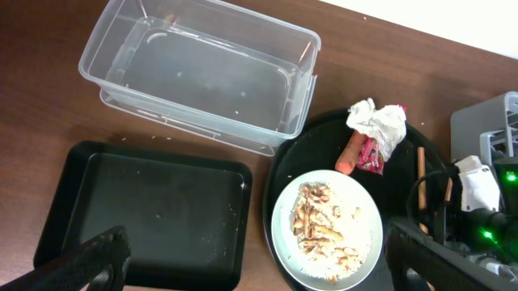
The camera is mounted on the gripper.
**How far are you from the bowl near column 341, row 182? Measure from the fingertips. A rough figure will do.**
38 centimetres

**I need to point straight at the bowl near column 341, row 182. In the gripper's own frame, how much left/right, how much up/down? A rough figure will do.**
14 centimetres to the right and 18 centimetres down

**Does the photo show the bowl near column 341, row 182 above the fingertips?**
yes

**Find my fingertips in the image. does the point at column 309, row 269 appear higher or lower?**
lower

